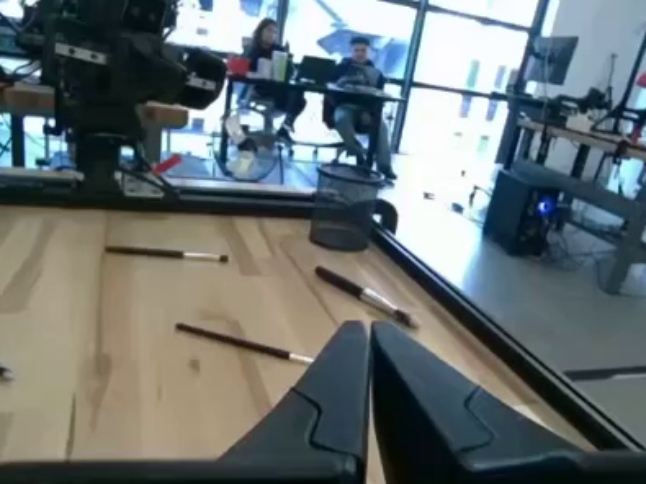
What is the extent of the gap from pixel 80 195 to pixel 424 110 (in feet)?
14.745

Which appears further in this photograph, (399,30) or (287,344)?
(399,30)

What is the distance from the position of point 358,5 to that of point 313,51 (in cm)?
55.5

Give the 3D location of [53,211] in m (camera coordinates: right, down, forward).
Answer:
(-0.336, -0.038, 0.666)

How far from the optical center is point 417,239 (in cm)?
345.4

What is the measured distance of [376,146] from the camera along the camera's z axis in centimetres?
459.3

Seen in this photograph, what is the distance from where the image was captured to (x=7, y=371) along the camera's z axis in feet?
1.183

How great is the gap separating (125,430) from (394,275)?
383mm

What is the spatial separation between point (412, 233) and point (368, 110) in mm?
1450

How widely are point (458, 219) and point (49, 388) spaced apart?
3.877 m

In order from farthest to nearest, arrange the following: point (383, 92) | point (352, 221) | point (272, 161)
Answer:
point (383, 92)
point (272, 161)
point (352, 221)

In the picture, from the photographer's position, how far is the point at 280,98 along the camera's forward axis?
4.134 m

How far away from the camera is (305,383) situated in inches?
3.02

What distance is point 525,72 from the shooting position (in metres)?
4.077

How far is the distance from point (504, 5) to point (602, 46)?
42.17 inches

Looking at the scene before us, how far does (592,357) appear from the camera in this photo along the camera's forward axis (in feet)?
7.550

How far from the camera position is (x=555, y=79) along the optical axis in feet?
12.873

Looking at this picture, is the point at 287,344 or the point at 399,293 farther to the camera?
the point at 399,293

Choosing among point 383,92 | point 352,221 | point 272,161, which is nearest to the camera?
point 352,221

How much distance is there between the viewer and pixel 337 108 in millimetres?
4489

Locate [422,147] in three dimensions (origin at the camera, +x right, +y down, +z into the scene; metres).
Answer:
(0.924, -0.868, 4.948)

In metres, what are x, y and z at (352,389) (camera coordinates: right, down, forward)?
(0.004, 0.021, 0.075)

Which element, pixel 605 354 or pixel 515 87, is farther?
pixel 515 87
